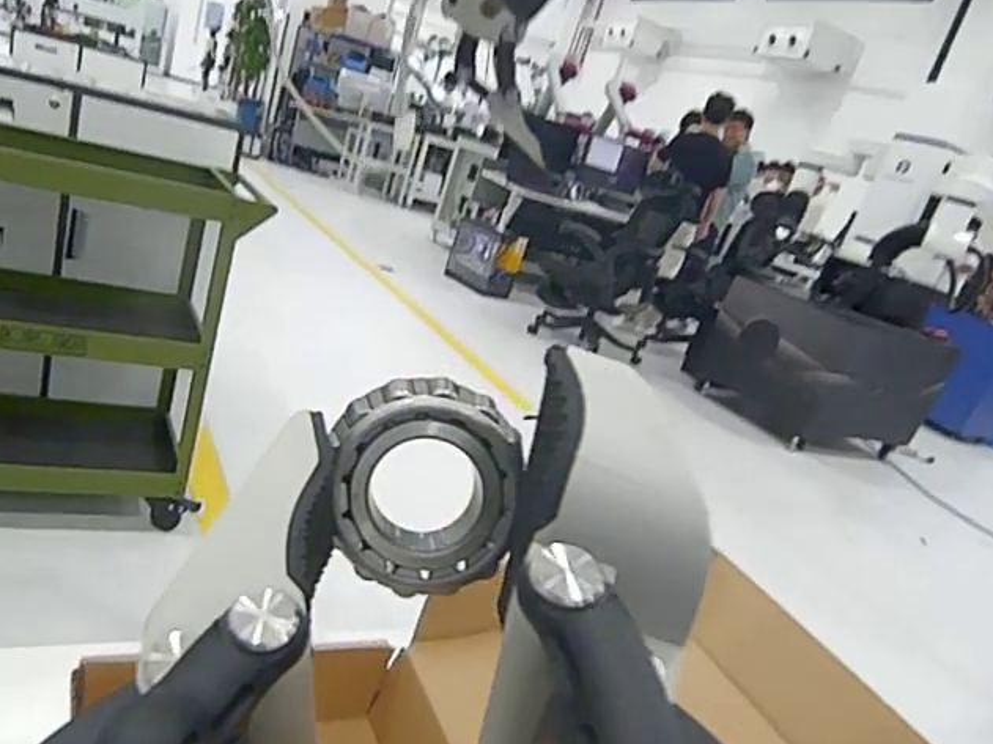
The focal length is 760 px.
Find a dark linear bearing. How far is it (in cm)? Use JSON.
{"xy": [425, 408], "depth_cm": 12.3}
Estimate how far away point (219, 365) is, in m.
2.48
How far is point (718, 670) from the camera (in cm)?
51.2
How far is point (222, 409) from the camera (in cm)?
220.3
